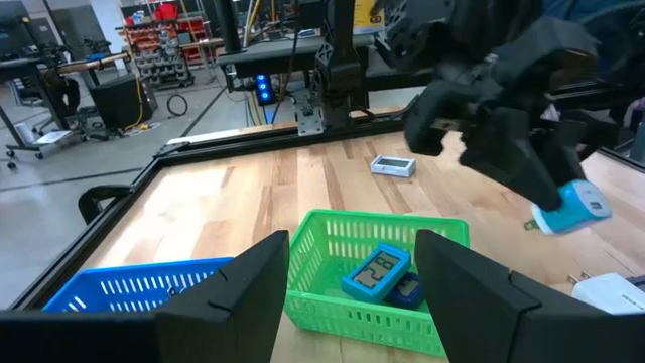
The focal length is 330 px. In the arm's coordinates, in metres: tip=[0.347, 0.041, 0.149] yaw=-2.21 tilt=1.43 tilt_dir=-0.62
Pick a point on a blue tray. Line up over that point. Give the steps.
Blue tray: at (122, 288)
Going straight down, the gripper lands: below the image
Gap right in the image ≈ -0.214 m
Gap up in the image ≈ 0.127 m
Image right, in the arm's axes = (cos(yaw), sin(yaw)) = (cos(-2.21), sin(-2.21)) = (-0.597, -0.803)
Image up, in the arm's axes = (-sin(yaw), cos(yaw)) = (0.803, -0.597)
Move = gap right × image right + gap up × image up = -0.214 × (-0.597, -0.803) + 0.127 × (0.803, -0.597) = (0.230, 0.096) m
New position = tip + move = (0.347, 0.041) + (0.230, 0.096) = (0.577, 0.137) m
Distance to move = √(0.230² + 0.096²) = 0.249 m
Lined up to begin with (within 0.02 m)? 0.249 ≥ 0.02, so no
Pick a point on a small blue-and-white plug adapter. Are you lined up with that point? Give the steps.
Small blue-and-white plug adapter: at (586, 208)
Going straight down, the gripper lands: below the image
Gap right in the image ≈ 0.152 m
Gap up in the image ≈ 0.091 m
Image right, in the arm's axes = (cos(yaw), sin(yaw)) = (cos(-2.21), sin(-2.21)) = (-0.597, -0.803)
Image up, in the arm's axes = (-sin(yaw), cos(yaw)) = (0.803, -0.597)
Move = gap right × image right + gap up × image up = 0.152 × (-0.597, -0.803) + 0.091 × (0.803, -0.597) = (-0.018, -0.176) m
New position = tip + move = (0.347, 0.041) + (-0.018, -0.176) = (0.329, -0.135) m
Distance to move = √((-0.018)² + (-0.176)²) = 0.177 m
Lined up (within 0.02 m)? 0.177 ≥ 0.02, so no
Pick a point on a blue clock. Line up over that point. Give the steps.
Blue clock: at (373, 280)
Going straight down, the gripper lands: below the image
Gap right in the image ≈ 0.012 m
Gap up in the image ≈ 0.118 m
Image right, in the arm's axes = (cos(yaw), sin(yaw)) = (cos(-2.21), sin(-2.21)) = (-0.597, -0.803)
Image up, in the arm's axes = (-sin(yaw), cos(yaw)) = (0.803, -0.597)
Move = gap right × image right + gap up × image up = 0.012 × (-0.597, -0.803) + 0.118 × (0.803, -0.597) = (0.088, -0.080) m
New position = tip + move = (0.347, 0.041) + (0.088, -0.080) = (0.435, -0.039) m
Distance to move = √(0.088² + (-0.080)²) = 0.119 m
Lined up to begin with (within 0.02 m)? 0.119 ≥ 0.02, so no
